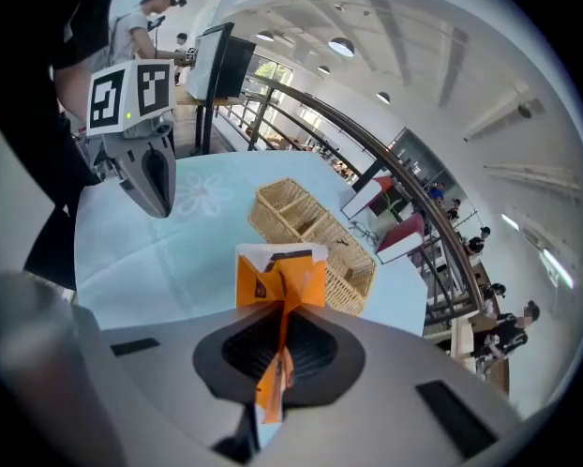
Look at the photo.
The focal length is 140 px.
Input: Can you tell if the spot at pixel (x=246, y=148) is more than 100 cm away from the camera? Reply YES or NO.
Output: YES.
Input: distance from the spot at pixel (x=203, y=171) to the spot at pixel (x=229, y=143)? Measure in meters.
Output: 1.758 m.
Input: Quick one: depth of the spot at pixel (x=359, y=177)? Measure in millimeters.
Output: 900 mm.
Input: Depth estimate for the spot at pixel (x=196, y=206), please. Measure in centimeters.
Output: 28.7 cm.
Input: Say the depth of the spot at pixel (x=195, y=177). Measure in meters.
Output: 0.324 m.
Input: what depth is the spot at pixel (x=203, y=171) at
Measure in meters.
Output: 0.348 m.
